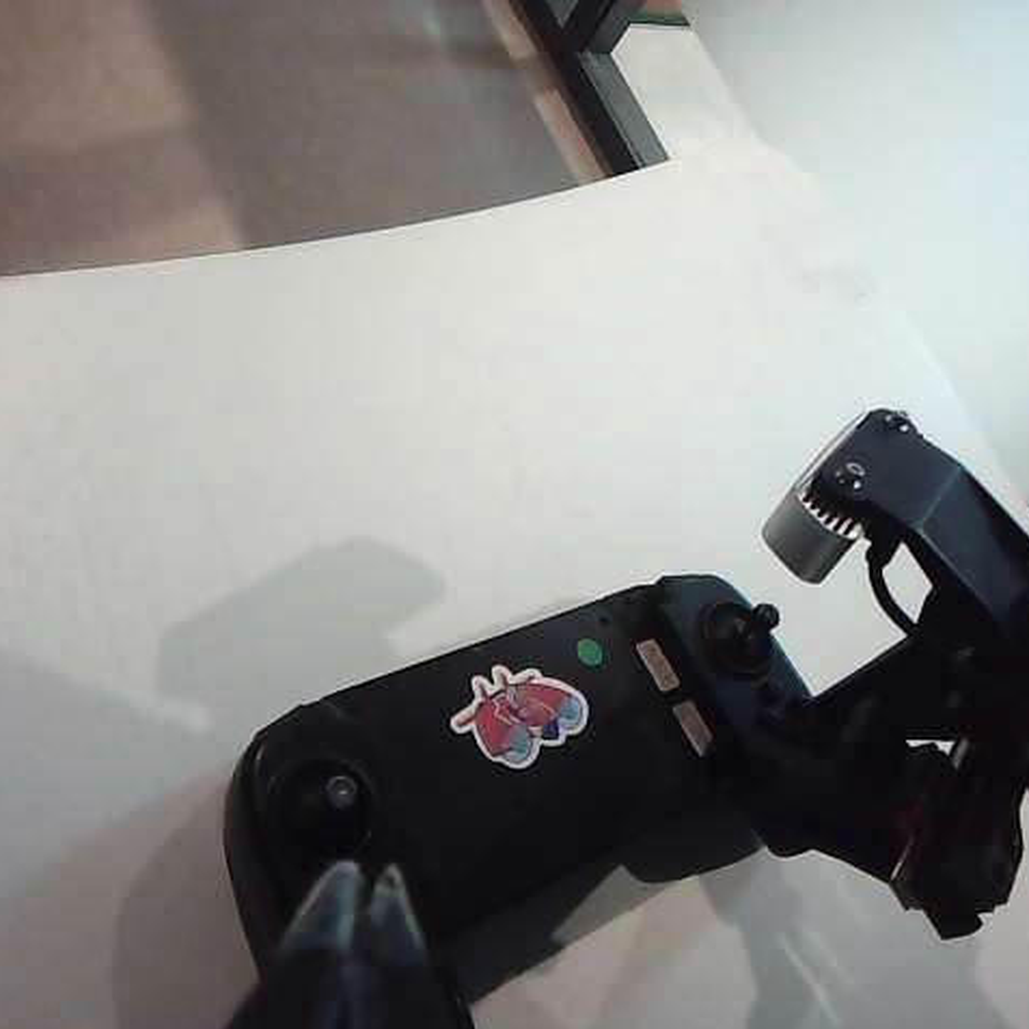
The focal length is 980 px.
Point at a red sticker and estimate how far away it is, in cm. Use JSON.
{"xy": [518, 712], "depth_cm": 33.2}
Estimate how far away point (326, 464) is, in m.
0.378
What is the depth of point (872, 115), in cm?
128.8
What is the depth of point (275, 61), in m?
1.544
